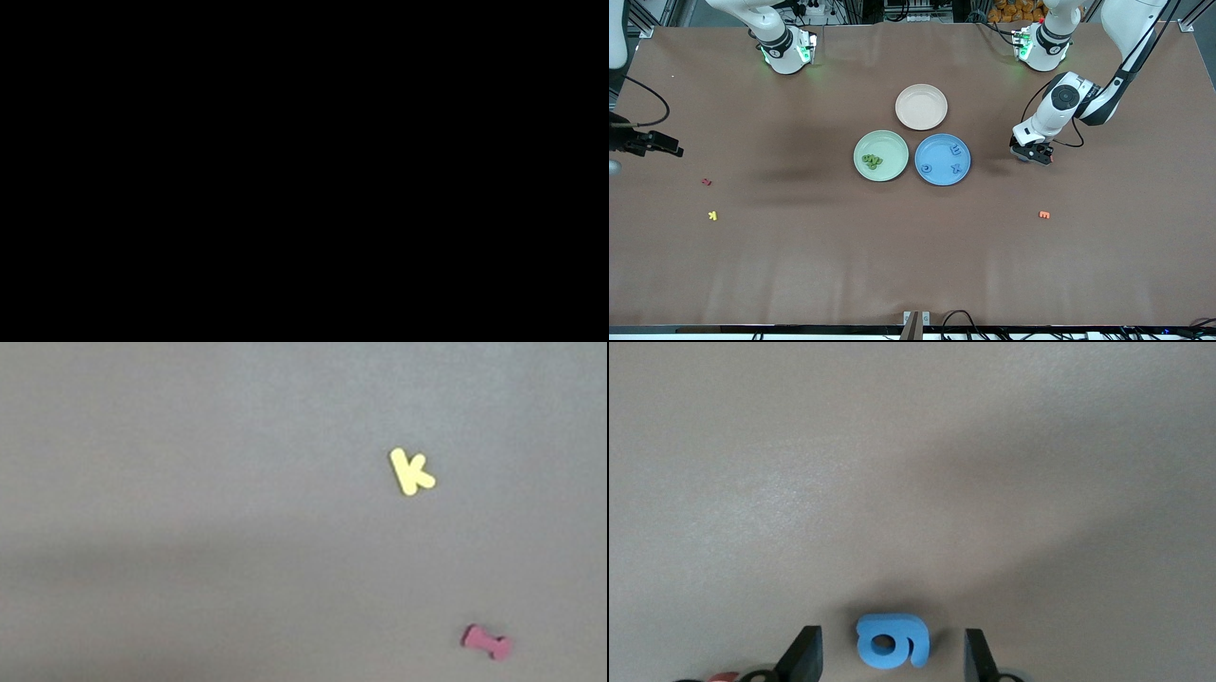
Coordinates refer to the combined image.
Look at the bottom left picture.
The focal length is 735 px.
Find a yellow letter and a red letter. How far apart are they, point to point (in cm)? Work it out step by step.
Yellow letter: at (413, 473), depth ≈ 51.0 cm
Red letter: at (488, 643), depth ≈ 52.8 cm
Gap across the image ≈ 13.3 cm
Depth gap = 52.8 − 51.0 = 1.8 cm
Distance = √(gap across the image² + depth gap²) = √(13.3² + 1.8²) = 13.4 cm
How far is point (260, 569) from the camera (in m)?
0.529
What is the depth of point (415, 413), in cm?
50.5
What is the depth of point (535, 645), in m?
0.533
